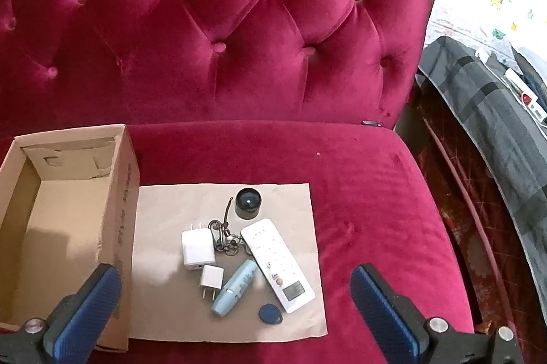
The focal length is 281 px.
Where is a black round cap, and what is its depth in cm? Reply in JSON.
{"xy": [249, 202], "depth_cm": 39.9}
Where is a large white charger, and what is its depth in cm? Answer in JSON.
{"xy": [196, 249], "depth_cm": 36.5}
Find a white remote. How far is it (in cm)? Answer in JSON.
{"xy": [279, 264], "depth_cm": 36.8}
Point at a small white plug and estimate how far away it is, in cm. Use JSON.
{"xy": [210, 280], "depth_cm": 34.4}
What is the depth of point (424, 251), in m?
0.404
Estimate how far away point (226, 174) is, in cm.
47.5
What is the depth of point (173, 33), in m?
0.446
